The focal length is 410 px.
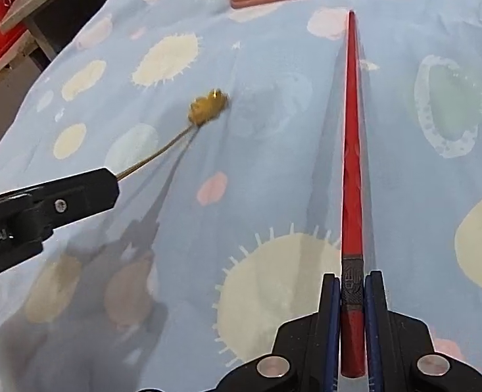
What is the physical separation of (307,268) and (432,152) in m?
0.08

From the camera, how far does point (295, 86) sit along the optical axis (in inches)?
9.22

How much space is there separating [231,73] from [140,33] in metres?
0.17

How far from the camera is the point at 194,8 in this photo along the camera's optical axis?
36.5cm

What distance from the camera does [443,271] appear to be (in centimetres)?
13.9

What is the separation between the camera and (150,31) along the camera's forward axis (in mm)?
373

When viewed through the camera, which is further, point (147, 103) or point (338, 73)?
point (147, 103)

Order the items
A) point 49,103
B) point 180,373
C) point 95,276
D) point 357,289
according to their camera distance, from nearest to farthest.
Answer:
point 357,289 < point 180,373 < point 95,276 < point 49,103

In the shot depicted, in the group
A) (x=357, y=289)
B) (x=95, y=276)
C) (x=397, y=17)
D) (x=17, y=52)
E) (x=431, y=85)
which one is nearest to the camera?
(x=357, y=289)

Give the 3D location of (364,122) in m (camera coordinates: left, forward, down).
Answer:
(-0.061, 0.197, -0.038)

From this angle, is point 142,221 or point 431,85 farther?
point 142,221

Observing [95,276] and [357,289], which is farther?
[95,276]

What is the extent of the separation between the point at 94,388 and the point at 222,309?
0.261ft

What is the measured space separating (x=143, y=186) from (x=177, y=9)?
22.8 cm

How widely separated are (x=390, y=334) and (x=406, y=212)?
89 millimetres

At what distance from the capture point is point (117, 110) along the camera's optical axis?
308 millimetres

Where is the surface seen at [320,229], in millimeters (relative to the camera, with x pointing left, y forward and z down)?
(-34, 173, 15)

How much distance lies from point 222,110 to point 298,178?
0.269ft

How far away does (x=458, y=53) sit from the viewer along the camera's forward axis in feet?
0.65

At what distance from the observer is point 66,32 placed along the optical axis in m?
0.67

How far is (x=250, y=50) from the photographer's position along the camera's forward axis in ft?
0.91

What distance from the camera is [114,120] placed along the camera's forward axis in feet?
0.99

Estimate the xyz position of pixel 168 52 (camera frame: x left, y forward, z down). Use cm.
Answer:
(6.6, 33.0, -11.9)
